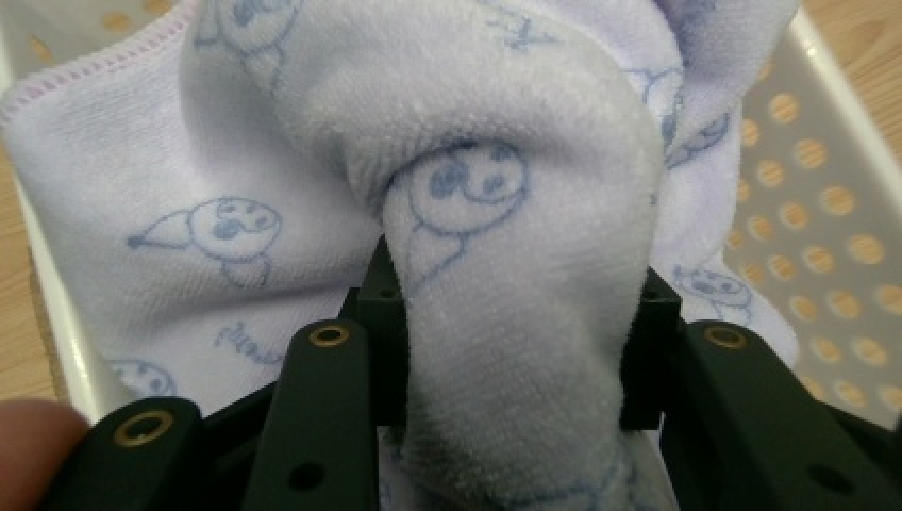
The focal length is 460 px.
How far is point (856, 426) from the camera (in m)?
0.064
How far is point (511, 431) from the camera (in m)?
0.069
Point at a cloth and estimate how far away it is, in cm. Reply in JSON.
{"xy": [498, 130], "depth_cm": 6.4}
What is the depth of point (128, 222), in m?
0.095
